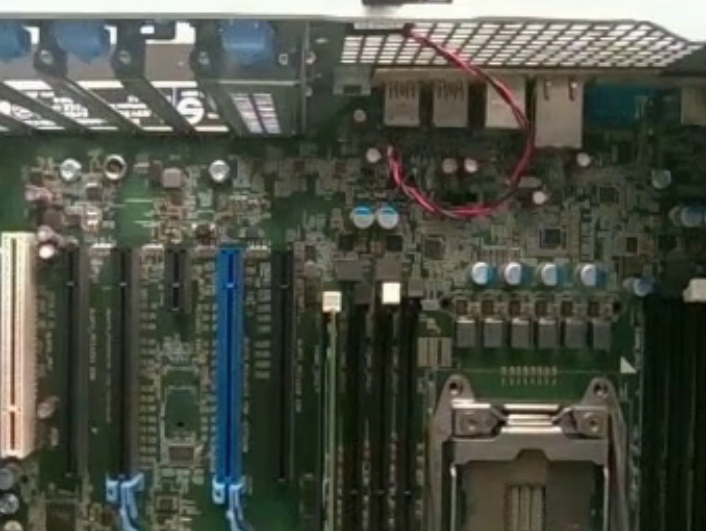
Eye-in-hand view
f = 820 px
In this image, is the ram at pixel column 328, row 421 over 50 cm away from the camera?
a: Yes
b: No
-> b
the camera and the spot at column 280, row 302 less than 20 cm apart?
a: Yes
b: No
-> b
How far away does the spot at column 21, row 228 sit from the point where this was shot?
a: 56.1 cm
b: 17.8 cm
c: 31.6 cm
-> c
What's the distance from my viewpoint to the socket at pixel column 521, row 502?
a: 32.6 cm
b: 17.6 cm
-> a
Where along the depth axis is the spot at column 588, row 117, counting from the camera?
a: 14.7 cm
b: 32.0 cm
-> b
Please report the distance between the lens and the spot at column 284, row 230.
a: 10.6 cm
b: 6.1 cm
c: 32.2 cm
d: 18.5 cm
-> c
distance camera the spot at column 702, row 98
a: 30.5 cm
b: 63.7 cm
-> a
